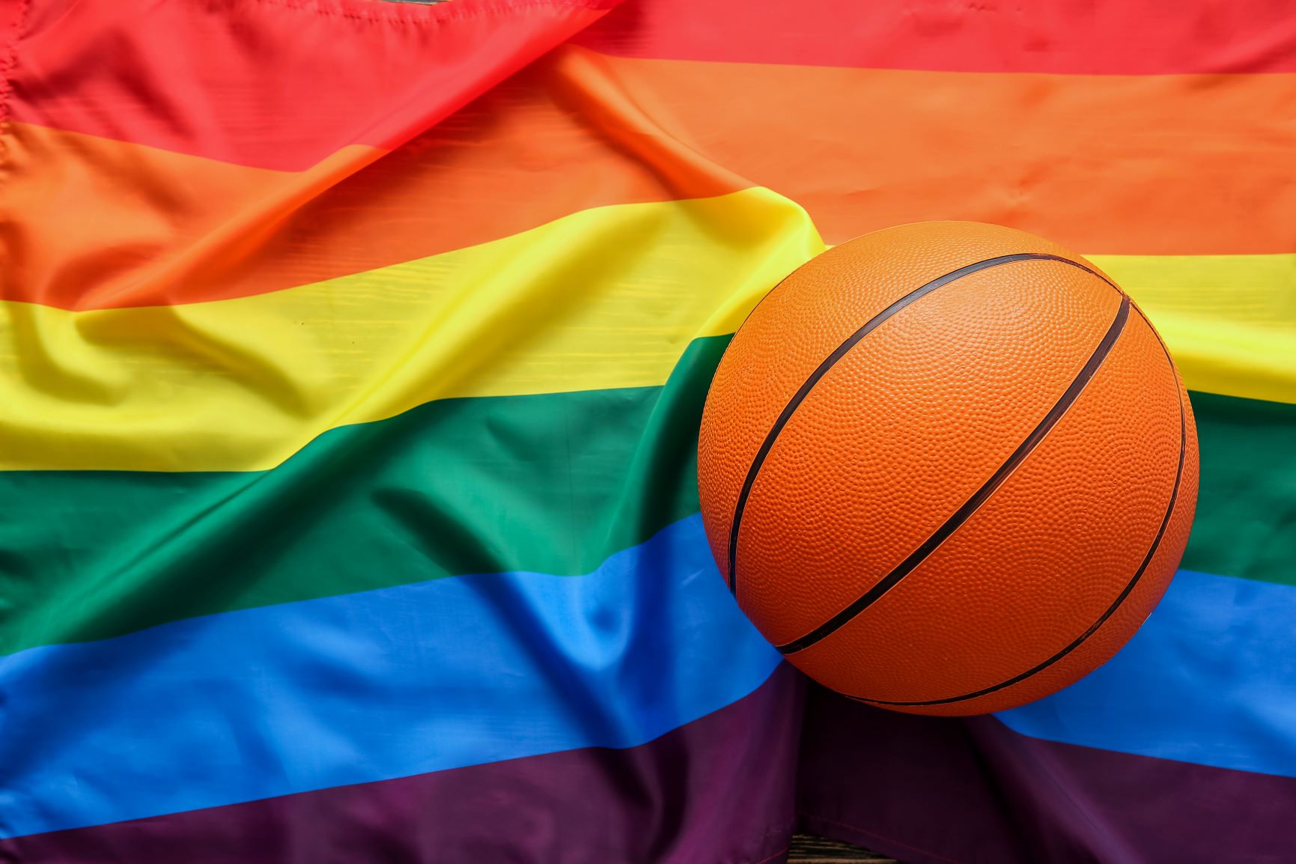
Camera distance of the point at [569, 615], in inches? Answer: 29.3 inches
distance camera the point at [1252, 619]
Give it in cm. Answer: 72.6 centimetres
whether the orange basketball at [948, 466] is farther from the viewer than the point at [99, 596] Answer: nope
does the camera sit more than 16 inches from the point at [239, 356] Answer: yep
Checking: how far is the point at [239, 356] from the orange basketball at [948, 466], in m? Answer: 0.490 metres
